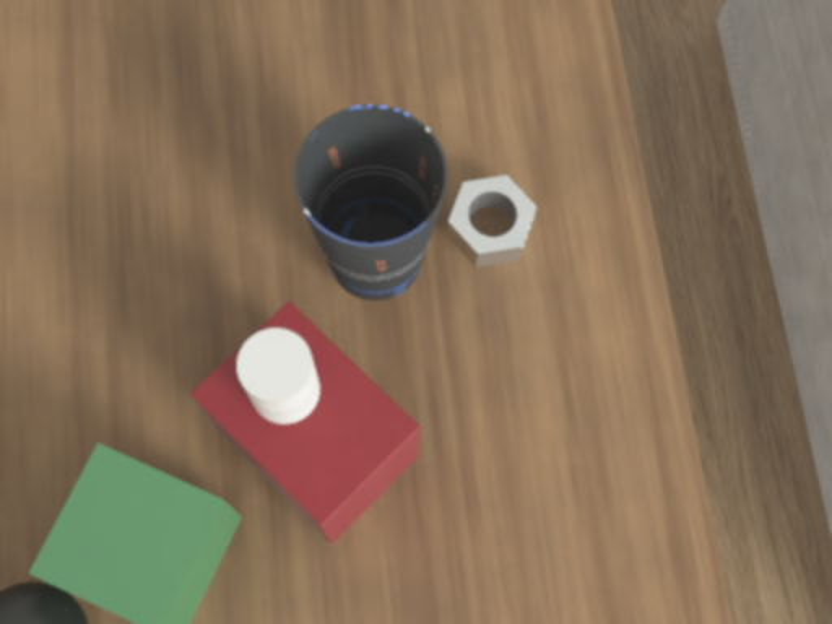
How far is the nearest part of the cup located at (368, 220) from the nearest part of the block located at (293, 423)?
~2.4 centimeters
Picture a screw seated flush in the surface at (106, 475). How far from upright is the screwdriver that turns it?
~0 degrees
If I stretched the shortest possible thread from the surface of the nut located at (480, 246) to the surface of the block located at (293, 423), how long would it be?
~7.5 centimeters
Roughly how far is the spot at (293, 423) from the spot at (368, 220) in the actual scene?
~11.7 centimeters
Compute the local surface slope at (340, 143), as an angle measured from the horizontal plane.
~85 degrees
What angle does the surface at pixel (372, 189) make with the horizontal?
~85 degrees
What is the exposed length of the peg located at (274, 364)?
~3.6 centimeters
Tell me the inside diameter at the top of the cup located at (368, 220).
~5.2 centimeters
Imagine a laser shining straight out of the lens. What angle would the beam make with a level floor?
~73 degrees
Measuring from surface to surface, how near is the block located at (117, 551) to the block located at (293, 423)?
~1.7 centimeters
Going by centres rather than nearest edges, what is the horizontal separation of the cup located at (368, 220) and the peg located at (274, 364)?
~7.8 centimeters
